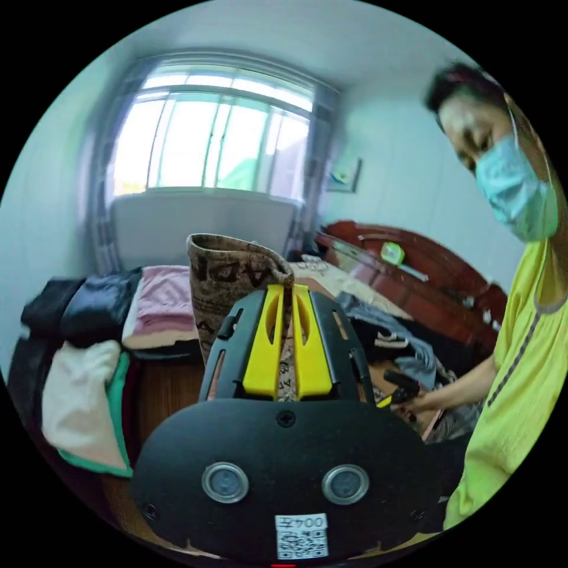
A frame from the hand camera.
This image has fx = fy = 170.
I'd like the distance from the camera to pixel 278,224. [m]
2.263
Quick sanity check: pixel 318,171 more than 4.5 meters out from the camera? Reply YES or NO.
NO.
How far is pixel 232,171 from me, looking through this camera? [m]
1.728
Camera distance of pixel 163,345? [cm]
45.5
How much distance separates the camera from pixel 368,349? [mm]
794
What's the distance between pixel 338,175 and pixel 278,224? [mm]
1099
